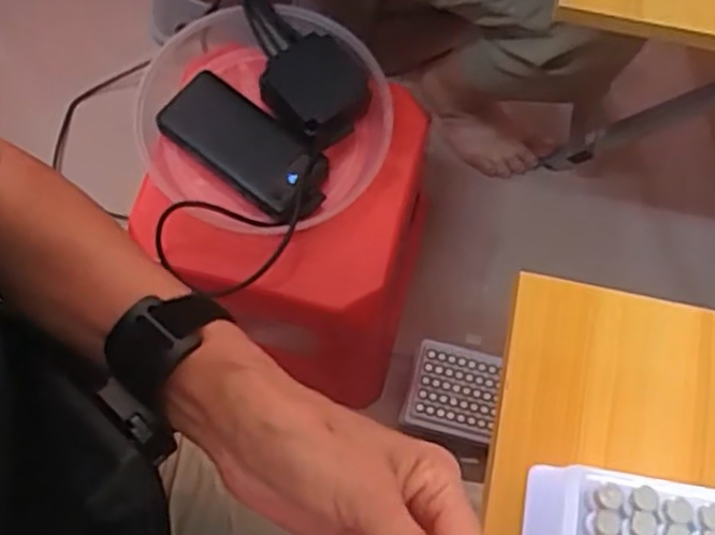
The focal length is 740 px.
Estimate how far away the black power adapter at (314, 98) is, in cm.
67.4
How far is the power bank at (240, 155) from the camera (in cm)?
68.8
